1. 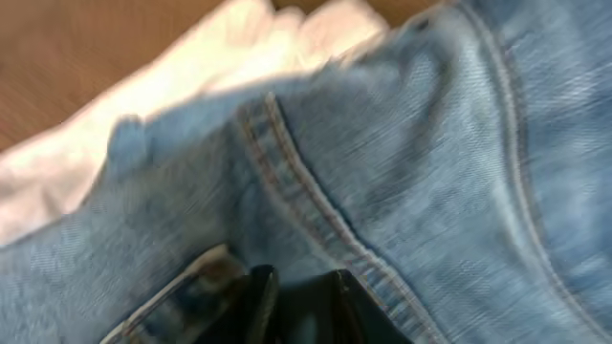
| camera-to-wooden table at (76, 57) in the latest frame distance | 22.2 centimeters |
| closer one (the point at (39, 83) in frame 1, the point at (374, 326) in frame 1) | the point at (374, 326) in frame 1 |
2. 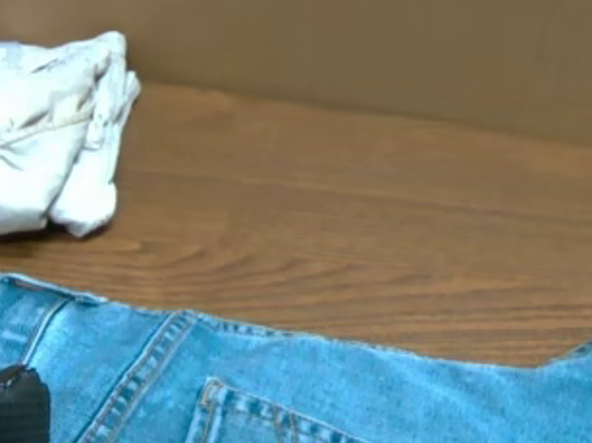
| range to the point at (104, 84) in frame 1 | 21.4 centimeters |
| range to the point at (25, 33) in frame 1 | 22.6 centimeters |
